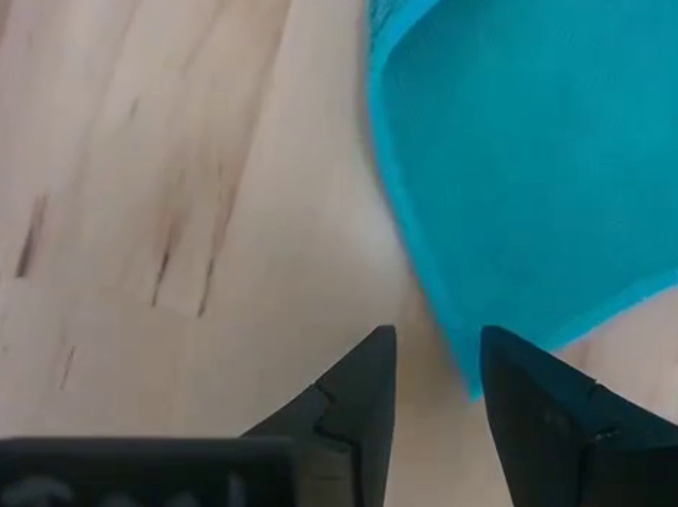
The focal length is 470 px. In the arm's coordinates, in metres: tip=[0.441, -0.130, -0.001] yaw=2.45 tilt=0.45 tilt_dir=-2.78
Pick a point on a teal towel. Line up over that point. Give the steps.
Teal towel: pixel (609, 130)
Spot straight below the gripper: (430, 337)
Error right in the picture ≈ 0.049 m
Error up in the picture ≈ 0.055 m
Picture right, in the arm's axes = (cos(yaw), sin(yaw)) = (cos(2.45), sin(2.45)) = (-0.770, 0.638)
Picture up, in the arm's axes = (-sin(yaw), cos(yaw)) = (-0.638, -0.770)
Move = error right × picture right + error up × picture up = 0.049 × (-0.770, 0.638) + 0.055 × (-0.638, -0.770) = (-0.073, -0.011) m
New position = tip + move = (0.441, -0.130) + (-0.073, -0.011) = (0.368, -0.141) m
Distance to move = √((-0.073)² + (-0.011)²) = 0.074 m
Lined up before the move (within 0.02 m)? 0.074 ≥ 0.02, so no
